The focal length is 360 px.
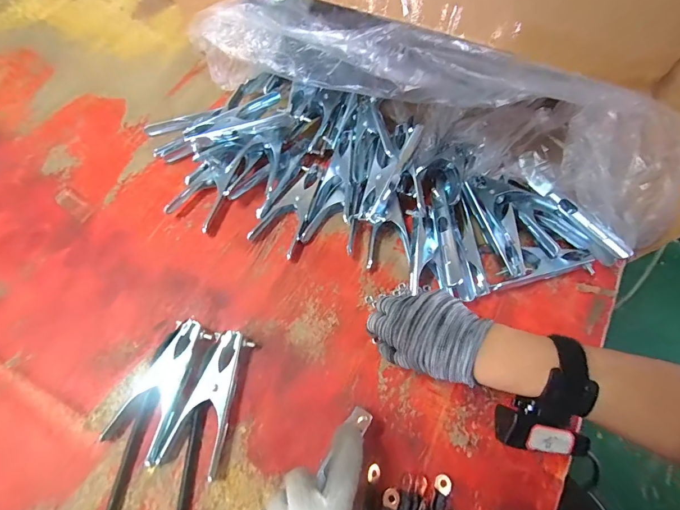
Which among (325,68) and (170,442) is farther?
(325,68)

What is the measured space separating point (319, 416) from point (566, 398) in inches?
8.91

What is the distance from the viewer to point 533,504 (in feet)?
1.180

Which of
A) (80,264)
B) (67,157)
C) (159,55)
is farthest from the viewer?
(159,55)

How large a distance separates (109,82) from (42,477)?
20.77 inches

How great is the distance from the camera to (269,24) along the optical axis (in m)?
0.418

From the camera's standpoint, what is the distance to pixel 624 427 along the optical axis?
0.974ft

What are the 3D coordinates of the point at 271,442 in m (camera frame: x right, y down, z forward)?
(-0.070, 0.190, 0.369)

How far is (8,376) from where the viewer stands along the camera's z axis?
387 millimetres

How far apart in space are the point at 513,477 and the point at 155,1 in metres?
0.895

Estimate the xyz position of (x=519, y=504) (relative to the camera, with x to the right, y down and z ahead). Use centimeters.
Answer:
(17.5, 24.2, 35.9)

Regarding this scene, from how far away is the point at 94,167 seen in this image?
1.609 ft

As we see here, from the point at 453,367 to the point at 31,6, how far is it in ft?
2.917

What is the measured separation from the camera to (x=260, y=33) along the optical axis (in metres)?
0.425

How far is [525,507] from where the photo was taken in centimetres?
35.8

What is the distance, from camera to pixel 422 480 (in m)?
0.358

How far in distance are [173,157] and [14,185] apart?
0.208 meters

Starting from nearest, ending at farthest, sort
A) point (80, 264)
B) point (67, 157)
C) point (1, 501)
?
point (1, 501)
point (80, 264)
point (67, 157)

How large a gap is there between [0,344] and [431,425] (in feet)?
1.586

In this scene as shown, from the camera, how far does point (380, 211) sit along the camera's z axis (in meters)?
0.440

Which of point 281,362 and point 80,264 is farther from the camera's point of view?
point 80,264

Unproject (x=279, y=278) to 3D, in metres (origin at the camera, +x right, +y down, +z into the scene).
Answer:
(-0.075, 0.028, 0.440)
